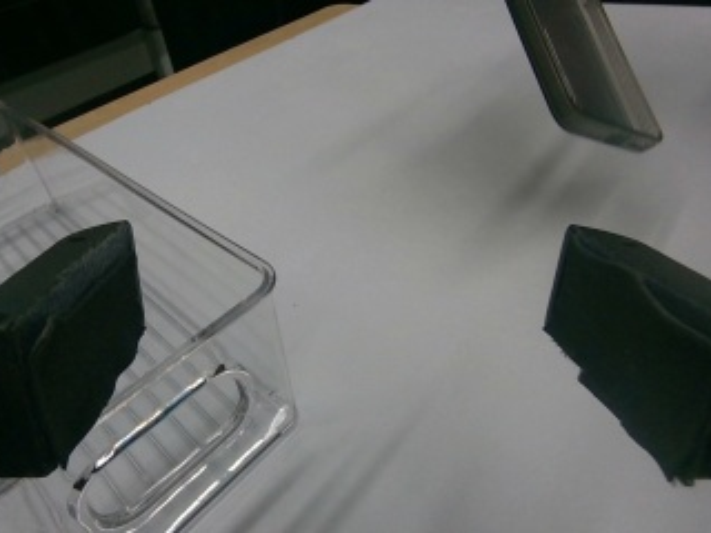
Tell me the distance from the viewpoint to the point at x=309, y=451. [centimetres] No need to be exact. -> 17 centimetres
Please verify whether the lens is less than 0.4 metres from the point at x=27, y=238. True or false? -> true
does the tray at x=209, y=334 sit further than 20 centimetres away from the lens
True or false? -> false
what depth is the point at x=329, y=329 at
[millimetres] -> 216 millimetres
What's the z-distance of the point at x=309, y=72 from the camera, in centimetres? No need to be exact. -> 46 centimetres
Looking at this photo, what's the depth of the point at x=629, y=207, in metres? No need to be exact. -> 0.27 metres
